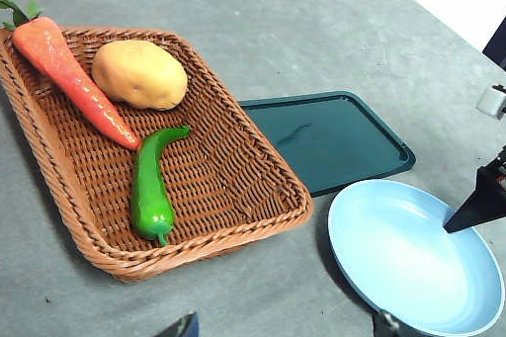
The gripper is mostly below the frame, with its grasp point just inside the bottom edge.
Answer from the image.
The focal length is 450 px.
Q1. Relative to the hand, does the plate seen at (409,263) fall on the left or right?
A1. Looks like right.

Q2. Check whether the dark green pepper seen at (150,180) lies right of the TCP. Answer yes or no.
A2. no

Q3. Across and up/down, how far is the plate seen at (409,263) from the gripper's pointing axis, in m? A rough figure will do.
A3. Go 0.13 m to the right and 0.12 m down.

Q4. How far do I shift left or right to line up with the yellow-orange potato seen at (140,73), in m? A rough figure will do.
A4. Just about 0.14 m to the left.

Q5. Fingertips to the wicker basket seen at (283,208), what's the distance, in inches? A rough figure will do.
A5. That's about 11 in.

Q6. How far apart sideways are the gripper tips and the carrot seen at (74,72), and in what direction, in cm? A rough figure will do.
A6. Around 19 cm to the left.

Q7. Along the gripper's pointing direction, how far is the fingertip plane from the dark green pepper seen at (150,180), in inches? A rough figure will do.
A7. Still 10 in.

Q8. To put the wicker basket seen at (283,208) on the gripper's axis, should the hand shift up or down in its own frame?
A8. It's down.

